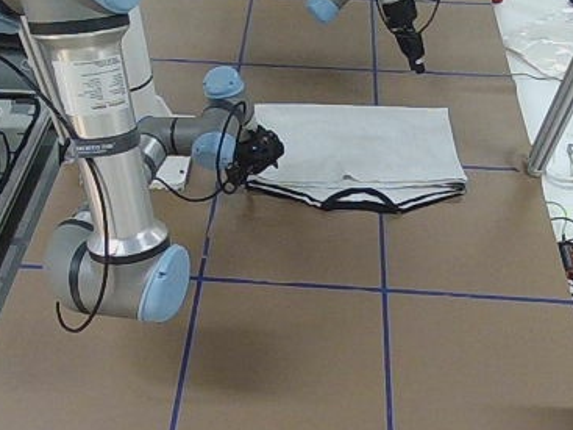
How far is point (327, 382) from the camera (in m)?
1.112
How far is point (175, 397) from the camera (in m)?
1.092
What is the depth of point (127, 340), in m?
1.164
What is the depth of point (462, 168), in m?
1.444
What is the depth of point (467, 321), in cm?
119.4
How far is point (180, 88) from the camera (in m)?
1.638
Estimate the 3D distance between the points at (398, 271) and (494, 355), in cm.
26.7
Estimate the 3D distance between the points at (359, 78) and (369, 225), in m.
0.578
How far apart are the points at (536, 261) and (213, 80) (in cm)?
79.7
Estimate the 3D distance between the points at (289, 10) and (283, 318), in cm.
120.0
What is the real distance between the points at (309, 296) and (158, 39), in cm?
106.6
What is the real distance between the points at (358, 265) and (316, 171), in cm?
30.4
